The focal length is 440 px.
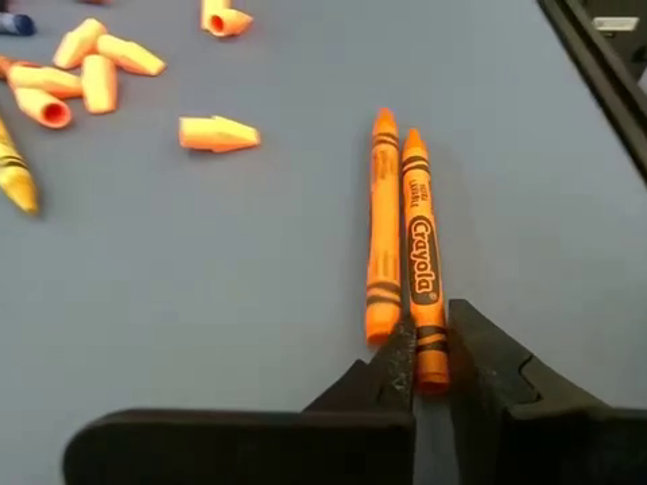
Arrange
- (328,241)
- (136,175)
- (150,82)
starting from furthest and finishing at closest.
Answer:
(150,82), (136,175), (328,241)

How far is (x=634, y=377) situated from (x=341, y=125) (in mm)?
110

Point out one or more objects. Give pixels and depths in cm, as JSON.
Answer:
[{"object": "Crayola label", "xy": [418, 256], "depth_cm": 10.7}]

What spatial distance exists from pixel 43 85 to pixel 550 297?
7.01 inches

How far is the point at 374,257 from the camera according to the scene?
0.108 meters

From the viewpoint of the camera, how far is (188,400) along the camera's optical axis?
3.80 inches

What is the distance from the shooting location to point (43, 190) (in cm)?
14.0

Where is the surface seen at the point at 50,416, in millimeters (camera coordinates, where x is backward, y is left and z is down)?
(-98, 57, 37)

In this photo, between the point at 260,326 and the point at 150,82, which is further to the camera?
the point at 150,82

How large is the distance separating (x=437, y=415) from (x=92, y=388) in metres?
0.075

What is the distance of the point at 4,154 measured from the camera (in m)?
0.140

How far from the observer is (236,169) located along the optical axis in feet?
0.456

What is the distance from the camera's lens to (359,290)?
10.9cm

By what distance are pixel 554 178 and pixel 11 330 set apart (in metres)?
0.150

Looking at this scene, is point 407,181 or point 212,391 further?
point 407,181

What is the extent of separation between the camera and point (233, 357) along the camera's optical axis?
0.333 ft

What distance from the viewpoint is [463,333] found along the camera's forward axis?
0.081 m

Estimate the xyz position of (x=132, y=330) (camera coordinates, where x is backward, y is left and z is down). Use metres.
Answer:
(-0.108, 0.045, 0.021)
